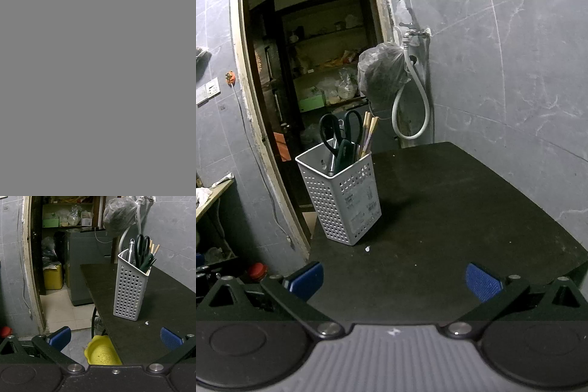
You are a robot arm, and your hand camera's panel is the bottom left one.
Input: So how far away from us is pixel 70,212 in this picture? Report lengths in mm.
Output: 1746 mm.
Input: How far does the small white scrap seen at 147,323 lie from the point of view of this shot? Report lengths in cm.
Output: 38.4 cm.
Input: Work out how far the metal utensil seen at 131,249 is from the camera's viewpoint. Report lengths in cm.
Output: 39.5 cm.
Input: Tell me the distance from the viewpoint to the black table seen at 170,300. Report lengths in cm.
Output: 49.7 cm.
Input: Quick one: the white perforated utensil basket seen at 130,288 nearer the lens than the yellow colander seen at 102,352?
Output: Yes.
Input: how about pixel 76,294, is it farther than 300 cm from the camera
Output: No.
